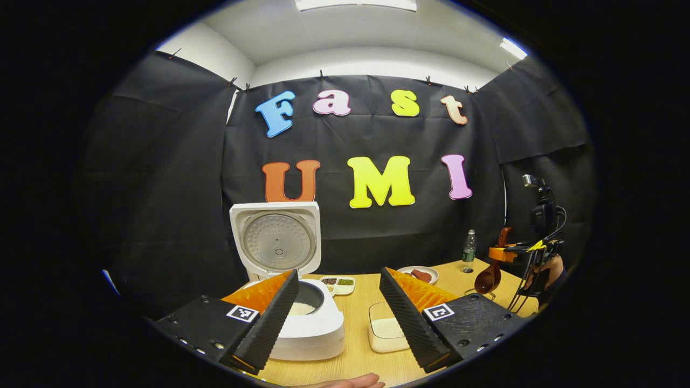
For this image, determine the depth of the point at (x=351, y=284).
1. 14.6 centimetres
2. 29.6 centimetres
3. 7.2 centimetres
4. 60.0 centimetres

4

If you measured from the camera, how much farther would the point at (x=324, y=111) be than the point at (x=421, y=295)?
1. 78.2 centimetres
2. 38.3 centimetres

1

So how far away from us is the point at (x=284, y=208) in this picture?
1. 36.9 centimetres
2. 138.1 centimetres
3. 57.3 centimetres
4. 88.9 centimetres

1

